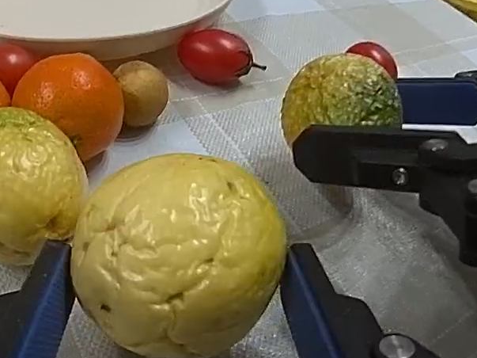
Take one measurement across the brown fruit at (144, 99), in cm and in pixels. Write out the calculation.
True size ≈ 2.8 cm
Edge pixels: (138, 61), (149, 127)
Size in the image = √((149 − 138)² + (127 − 61)²) = 67 px
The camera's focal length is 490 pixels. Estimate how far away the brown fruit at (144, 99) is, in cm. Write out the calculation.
Distance = focal length × true size ÷ size in the image = 490 × 2.8 ÷ 67 = 20.5 cm
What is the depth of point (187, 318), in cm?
9.5
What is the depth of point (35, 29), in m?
0.259
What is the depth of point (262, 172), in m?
0.197
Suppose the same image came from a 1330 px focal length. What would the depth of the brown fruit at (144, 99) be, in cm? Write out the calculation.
Distance = focal length × true size ÷ size in the image = 1330 × 2.8 ÷ 67 = 55.6 cm
